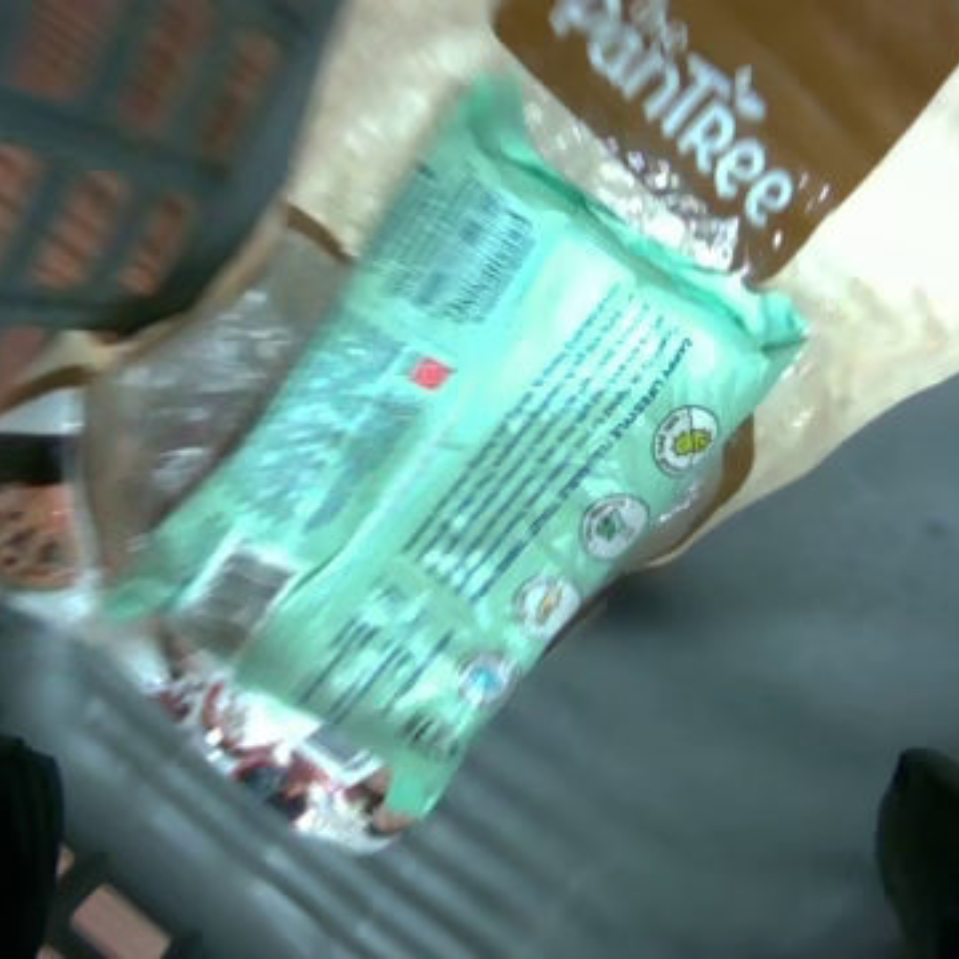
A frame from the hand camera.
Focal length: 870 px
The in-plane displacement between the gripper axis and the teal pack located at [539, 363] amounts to 1 cm to the right and 3 cm up.
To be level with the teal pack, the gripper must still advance 7 cm.
